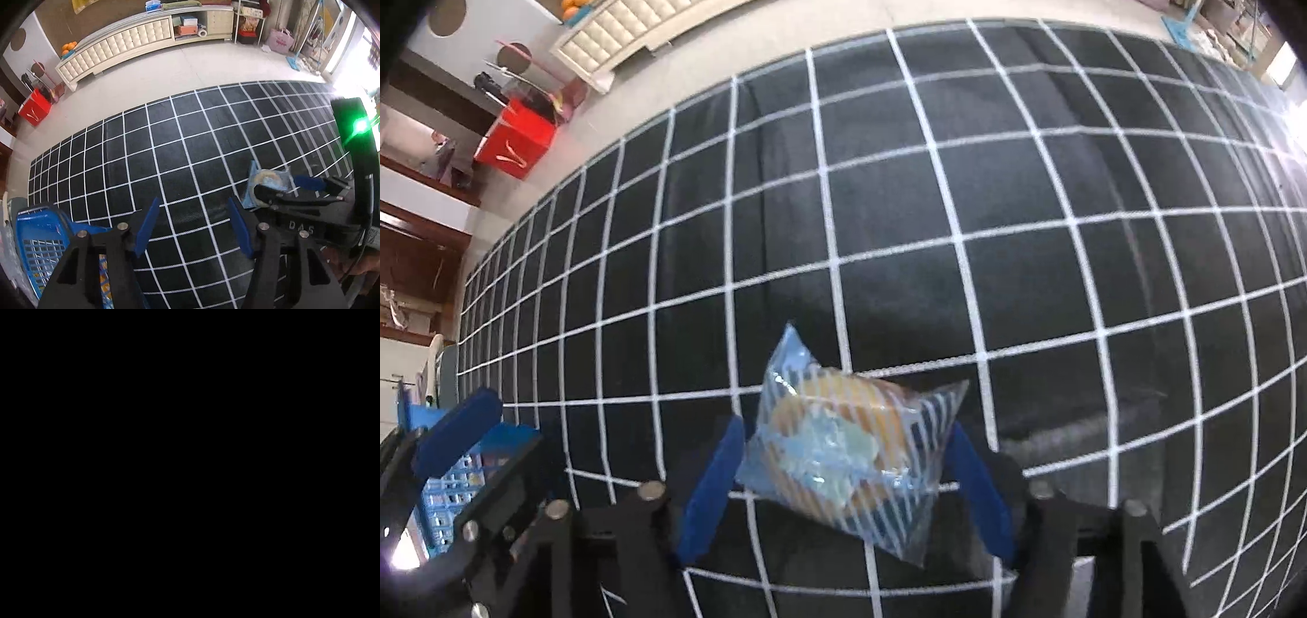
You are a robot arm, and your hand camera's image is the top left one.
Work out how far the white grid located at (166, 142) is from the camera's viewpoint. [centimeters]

That's 22.6 cm.

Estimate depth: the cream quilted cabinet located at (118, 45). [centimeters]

Depth: 79.9 cm.

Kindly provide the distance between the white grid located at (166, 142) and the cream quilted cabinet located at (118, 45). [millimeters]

Roughly 1210 mm in a straight line.

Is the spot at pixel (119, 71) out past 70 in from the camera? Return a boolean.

False

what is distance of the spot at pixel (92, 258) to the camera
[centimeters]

About 4.7 cm.

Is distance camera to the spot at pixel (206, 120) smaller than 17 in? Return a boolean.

True

